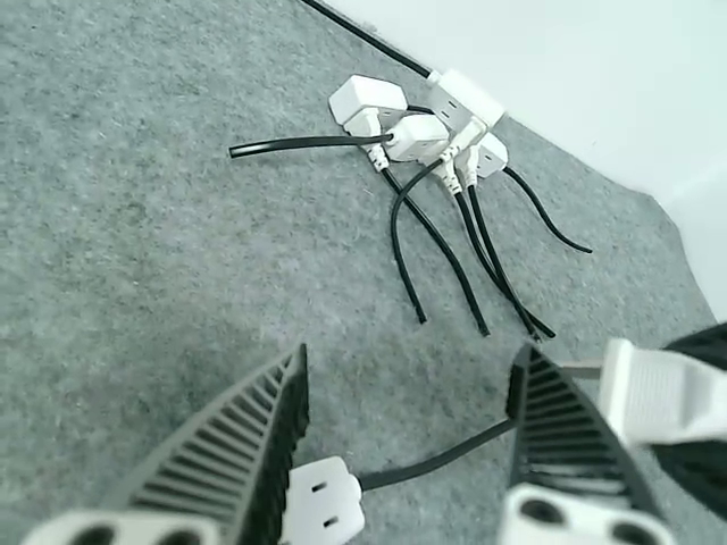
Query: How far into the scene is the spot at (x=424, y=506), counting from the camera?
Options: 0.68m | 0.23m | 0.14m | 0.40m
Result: 0.23m
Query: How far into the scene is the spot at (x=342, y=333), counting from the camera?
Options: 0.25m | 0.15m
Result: 0.25m
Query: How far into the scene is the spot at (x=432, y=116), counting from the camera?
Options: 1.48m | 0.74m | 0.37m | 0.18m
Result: 0.37m
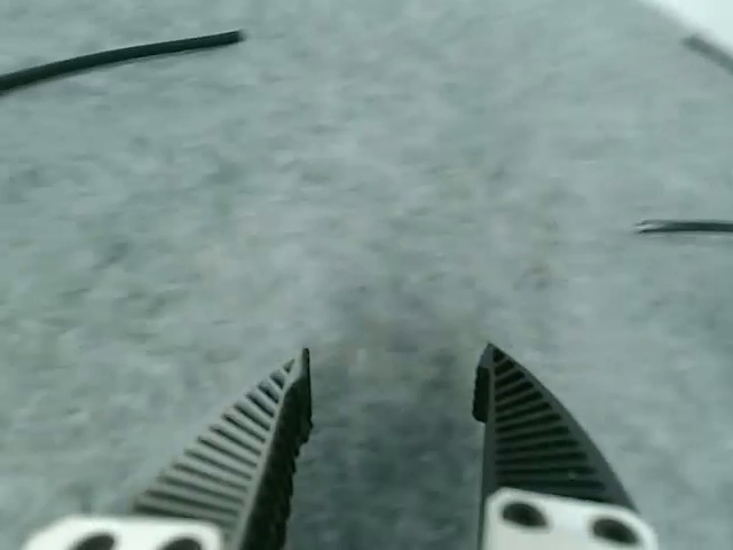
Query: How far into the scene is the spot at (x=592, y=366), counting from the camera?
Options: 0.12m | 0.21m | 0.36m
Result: 0.21m
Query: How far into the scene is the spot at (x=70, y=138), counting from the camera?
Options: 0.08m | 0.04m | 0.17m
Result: 0.17m
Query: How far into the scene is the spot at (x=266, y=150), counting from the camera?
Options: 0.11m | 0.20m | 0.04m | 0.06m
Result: 0.20m
